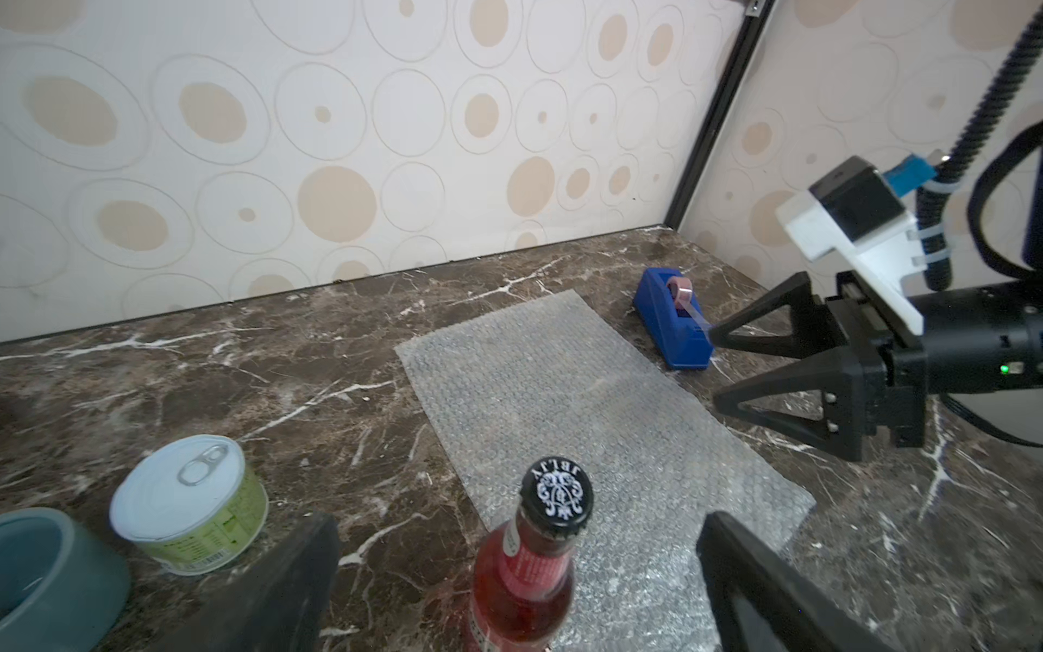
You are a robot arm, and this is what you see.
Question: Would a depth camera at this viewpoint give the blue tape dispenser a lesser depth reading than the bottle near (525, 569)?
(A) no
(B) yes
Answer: A

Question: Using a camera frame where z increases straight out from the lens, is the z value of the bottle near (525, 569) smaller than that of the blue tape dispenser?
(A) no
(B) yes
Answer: B

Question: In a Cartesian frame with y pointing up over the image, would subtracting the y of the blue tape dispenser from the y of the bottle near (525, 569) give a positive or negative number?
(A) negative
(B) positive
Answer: A

